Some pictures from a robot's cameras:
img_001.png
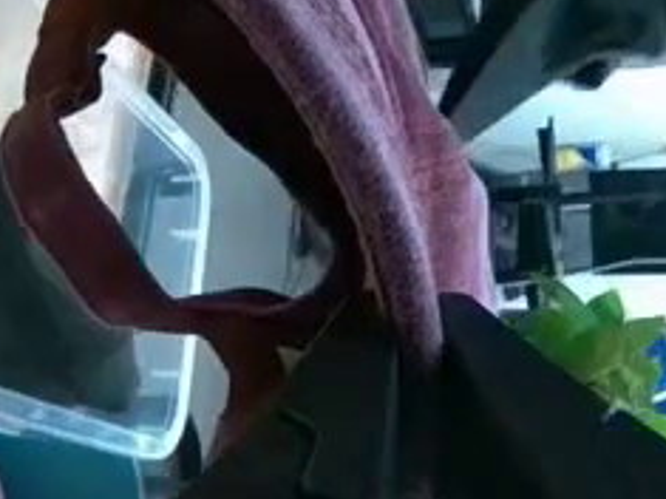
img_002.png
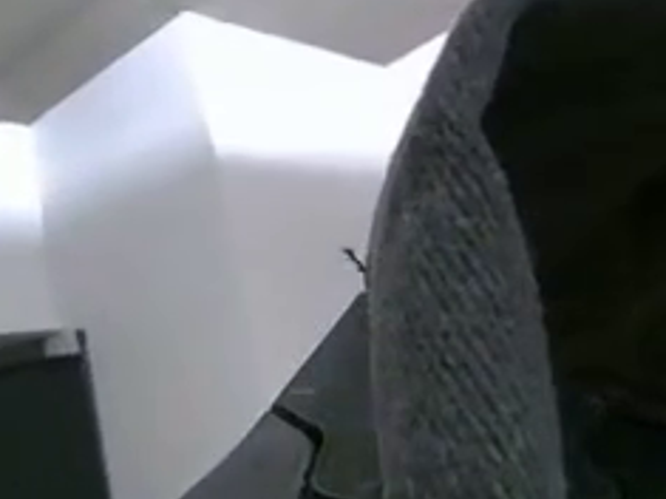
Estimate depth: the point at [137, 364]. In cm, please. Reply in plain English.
It's about 420.7 centimeters away.
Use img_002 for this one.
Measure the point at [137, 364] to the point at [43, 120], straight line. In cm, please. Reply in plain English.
151.2 centimeters
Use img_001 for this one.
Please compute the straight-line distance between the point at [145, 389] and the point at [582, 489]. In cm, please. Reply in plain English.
48.8 centimeters or so.
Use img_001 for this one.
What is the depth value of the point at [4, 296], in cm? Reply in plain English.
The camera is 45.1 centimeters from the point at [4, 296].
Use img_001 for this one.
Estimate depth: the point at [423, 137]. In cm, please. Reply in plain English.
10.8 centimeters, roughly.
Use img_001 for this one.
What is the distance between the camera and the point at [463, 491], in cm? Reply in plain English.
Maybe 8.5 centimeters.
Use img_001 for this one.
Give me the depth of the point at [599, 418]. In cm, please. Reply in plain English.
I'd say 7.5 centimeters.
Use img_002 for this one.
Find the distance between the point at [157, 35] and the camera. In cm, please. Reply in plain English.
I'd estimate 450.2 centimeters.
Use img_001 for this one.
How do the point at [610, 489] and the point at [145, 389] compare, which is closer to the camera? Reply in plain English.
It's the point at [610, 489].
